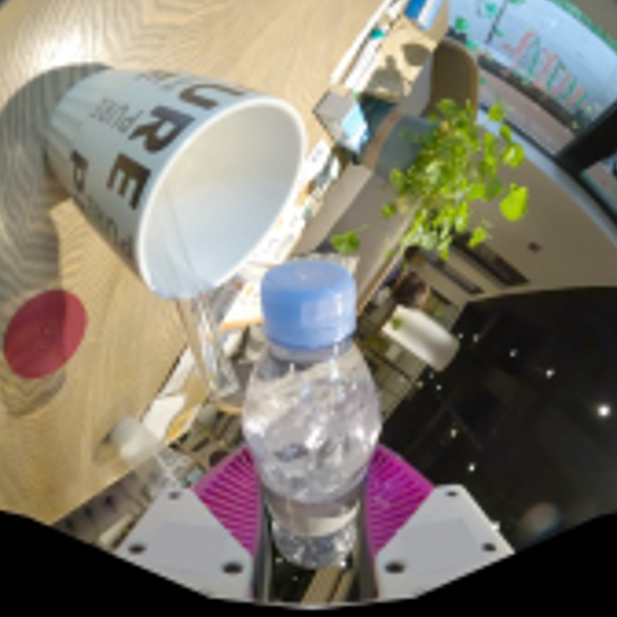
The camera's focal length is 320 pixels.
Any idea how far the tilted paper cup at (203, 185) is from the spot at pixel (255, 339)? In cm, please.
Around 119.0 cm.
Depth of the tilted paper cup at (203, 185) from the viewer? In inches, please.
Around 5.8 in.
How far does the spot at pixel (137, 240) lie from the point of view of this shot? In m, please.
It's about 0.084 m away.
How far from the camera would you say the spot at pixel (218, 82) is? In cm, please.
Estimated at 9.3 cm.
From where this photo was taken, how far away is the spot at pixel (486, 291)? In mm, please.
Roughly 4721 mm.
